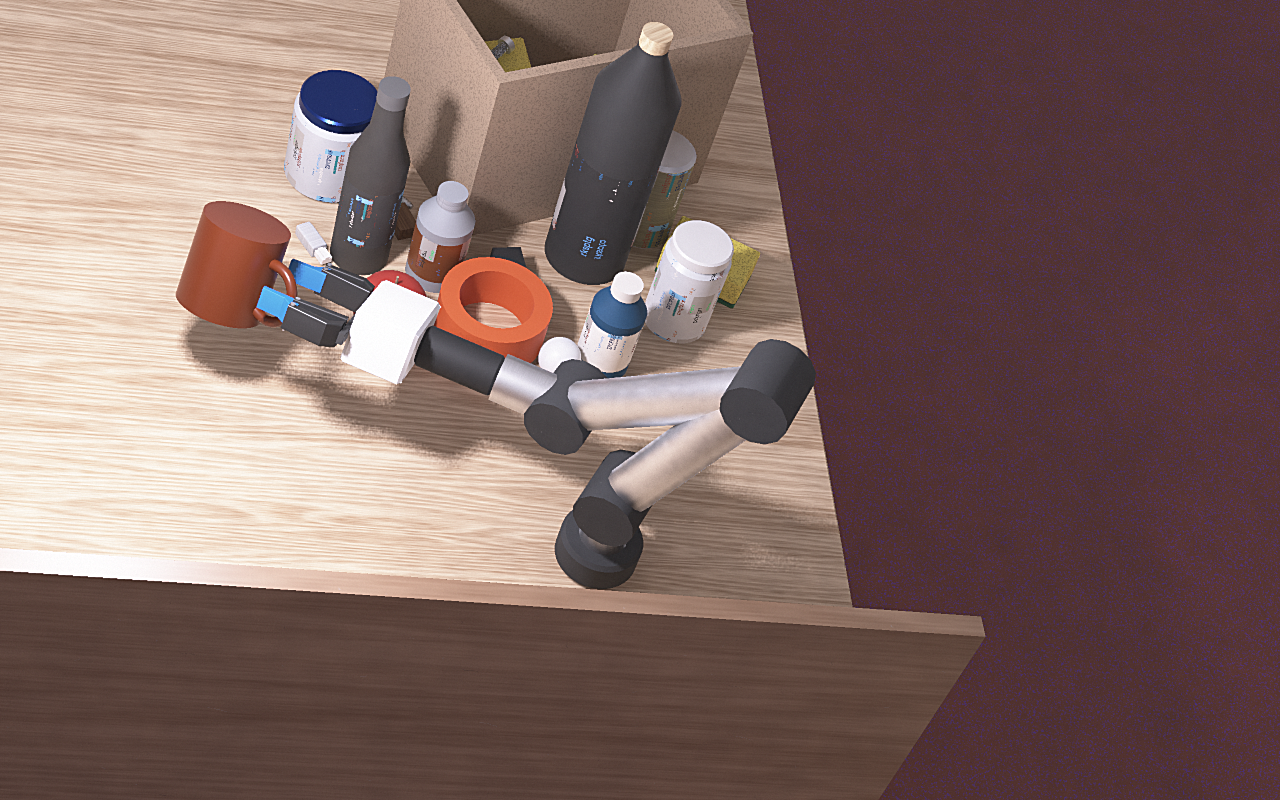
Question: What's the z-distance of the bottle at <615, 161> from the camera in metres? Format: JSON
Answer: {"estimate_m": 2.13}

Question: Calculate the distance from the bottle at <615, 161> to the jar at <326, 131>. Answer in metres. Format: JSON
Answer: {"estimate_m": 0.29}

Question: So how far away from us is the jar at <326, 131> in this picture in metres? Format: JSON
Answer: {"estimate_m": 2.18}

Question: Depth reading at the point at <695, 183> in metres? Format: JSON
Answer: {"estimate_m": 2.41}

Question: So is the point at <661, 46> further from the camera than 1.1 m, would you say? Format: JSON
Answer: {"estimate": true}

